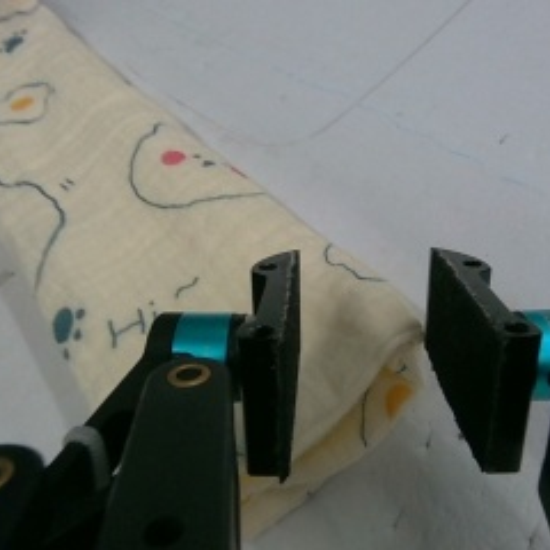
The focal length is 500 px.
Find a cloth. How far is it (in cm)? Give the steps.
Pixel: (136, 225)
Edges: (55, 339), (214, 152)
Apparent size = √((214 - 55)² + (339 - 152)²) = 245 px
Real size ≈ 7.3 cm
Distance from the camera = focal length × real size / apparent size = 500 × 7.3 / 245 = 14.9 cm
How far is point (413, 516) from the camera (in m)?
0.112
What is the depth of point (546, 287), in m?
0.132
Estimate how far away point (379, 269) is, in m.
0.148
